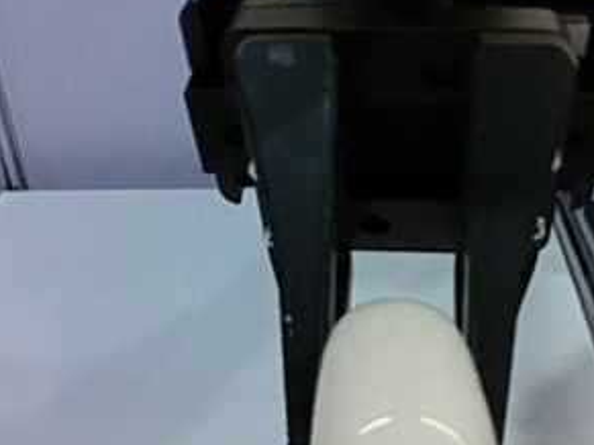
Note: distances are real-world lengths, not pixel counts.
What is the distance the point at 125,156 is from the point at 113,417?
0.44m

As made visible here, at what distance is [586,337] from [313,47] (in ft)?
1.79

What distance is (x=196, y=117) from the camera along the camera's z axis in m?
0.18

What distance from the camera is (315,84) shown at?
0.424ft

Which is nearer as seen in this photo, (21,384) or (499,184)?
(499,184)

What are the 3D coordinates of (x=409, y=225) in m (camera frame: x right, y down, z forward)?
(0.027, 0.001, 0.167)

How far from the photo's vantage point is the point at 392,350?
0.09 metres

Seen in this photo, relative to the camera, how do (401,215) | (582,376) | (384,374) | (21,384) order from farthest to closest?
(21,384)
(582,376)
(401,215)
(384,374)

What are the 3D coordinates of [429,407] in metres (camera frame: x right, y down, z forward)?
(0.016, 0.023, 0.083)

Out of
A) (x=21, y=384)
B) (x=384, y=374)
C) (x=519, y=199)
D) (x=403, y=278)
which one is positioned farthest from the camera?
(x=403, y=278)

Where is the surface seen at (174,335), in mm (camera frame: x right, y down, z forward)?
(-115, 105, 640)

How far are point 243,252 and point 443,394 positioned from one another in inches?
26.07

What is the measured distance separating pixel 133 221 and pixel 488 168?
0.72 metres

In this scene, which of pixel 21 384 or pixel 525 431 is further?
pixel 21 384

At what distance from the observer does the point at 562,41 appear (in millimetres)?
124

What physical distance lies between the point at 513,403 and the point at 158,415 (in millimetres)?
293

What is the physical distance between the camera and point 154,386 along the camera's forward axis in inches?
23.13

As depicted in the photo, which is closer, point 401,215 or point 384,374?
point 384,374

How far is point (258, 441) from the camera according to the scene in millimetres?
530

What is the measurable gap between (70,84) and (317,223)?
2.682ft

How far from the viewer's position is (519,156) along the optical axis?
123 mm

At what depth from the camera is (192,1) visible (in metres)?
0.15

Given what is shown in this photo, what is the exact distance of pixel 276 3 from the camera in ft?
0.47
